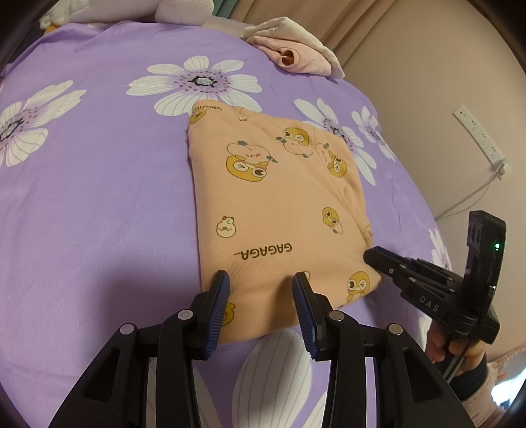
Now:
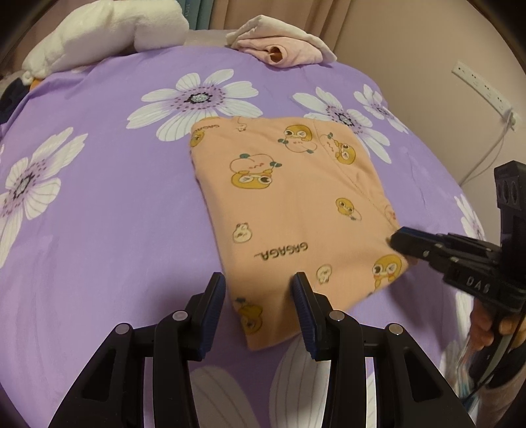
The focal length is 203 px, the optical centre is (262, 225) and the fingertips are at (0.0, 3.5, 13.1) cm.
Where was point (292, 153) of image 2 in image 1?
[288, 153]
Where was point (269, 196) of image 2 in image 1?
[260, 189]
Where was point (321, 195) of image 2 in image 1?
[310, 200]
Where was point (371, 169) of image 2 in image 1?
[359, 186]
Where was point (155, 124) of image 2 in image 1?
[155, 97]
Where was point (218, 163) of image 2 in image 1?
[215, 142]
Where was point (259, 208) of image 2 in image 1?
[250, 198]
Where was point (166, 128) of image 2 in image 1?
[165, 102]
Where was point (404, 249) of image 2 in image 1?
[373, 264]
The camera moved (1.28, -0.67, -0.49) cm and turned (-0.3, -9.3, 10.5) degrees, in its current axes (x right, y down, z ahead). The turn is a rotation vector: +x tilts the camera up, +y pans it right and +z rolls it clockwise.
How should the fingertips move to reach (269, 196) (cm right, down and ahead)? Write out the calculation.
Same point in image 1: (260, 189)
Lens distortion: small
Without the rotation = (260, 189) rotated by (0.3, 9.3, -10.5) degrees = (286, 186)
Disparity in x = 286 − 269 = 17 px
Pixels from centre = 286 − 262 = 24 px
Depth = (focal length × move right − pixels from centre × move ahead) / disparity = (203 × 1.28 − 24 × (-0.49)) / 17 = (259.84 − (-11.76)) / 17 = 271.6 / 17 = 16.0 cm
Right of the camera = (x − centre x) × depth / focal length = (269 − 262) × 16.0 / 203 = 0.6 cm
Down from the camera = (y − centre y) × depth / focal length = (196 − 225) × 16.0 / 203 = -2.3 cm
From the fingertips = (right, down, depth) − fingertips = (0.6, -2.3, 16.0) − (0.0, 3.5, 13.1) = (0.6, -5.8, 2.9) cm
Between the fingers? no
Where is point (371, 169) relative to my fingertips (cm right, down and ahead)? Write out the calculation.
Same point in image 1: (359, 186)
Lens distortion: too large to triangulate
Estimated depth ≈ 20.2 cm
Right of the camera ≈ 12.6 cm
Down from the camera ≈ -6.5 cm
From the fingertips = (right, down, depth) − fingertips = (12.6, -6.5, 20.2) − (0.0, 3.5, 13.1) = (12.6, -10.0, 7.1) cm
Between the fingers? no
